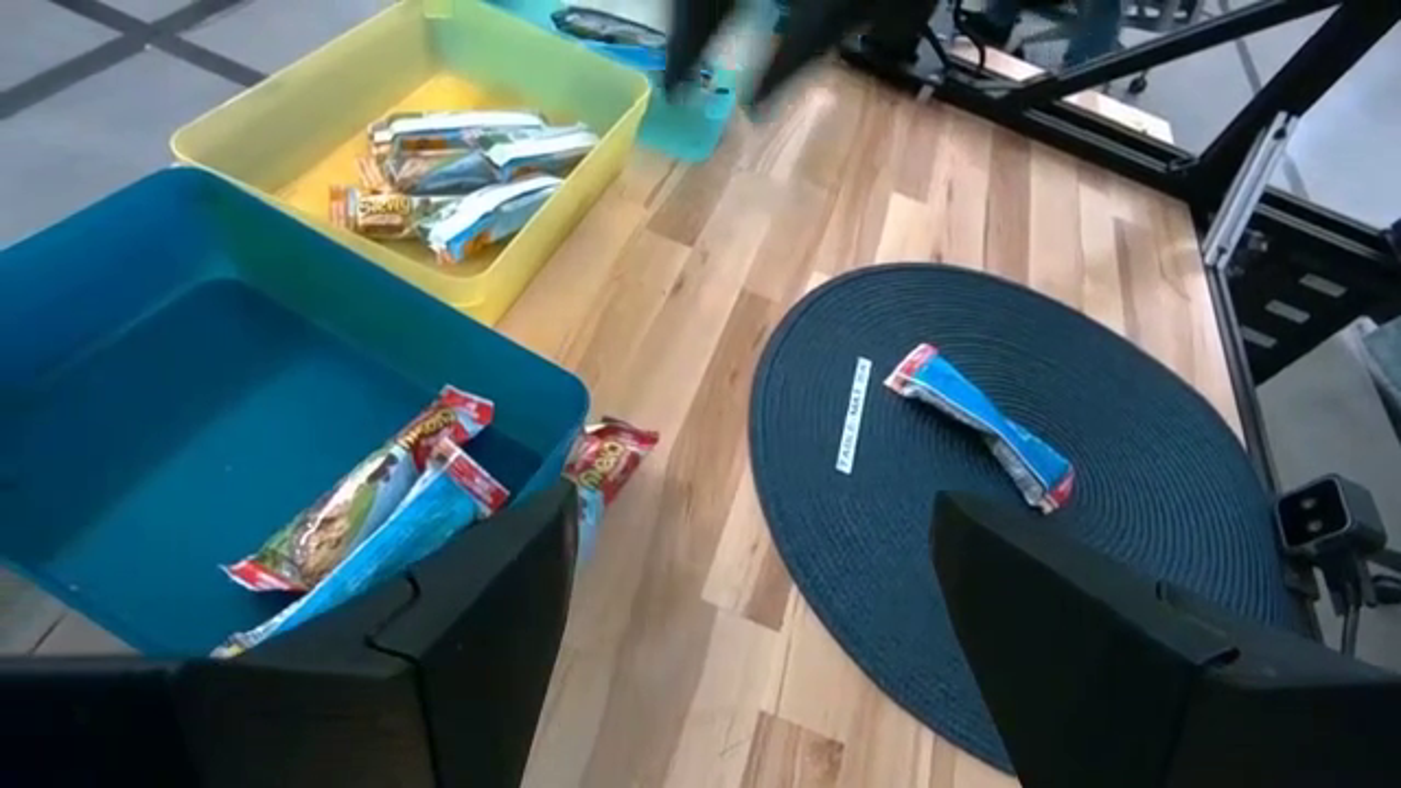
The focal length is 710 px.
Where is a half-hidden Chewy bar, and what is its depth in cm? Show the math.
Pixel: (927, 379)
Endpoints: (904, 361), (1067, 496)
Span in pixels = √((1067 − 904)² + (496 − 361)²) = 212 px
True span ≈ 13.3 cm
Depth = focal length × true span / span in pixels = 710 × 13.3 / 212 = 44.5 cm
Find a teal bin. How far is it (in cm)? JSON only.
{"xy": [222, 353], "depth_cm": 37.5}
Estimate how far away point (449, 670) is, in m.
0.064
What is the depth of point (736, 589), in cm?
36.9
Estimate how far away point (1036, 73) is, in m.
0.803
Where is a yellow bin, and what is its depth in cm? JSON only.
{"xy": [469, 58], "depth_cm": 54.6}
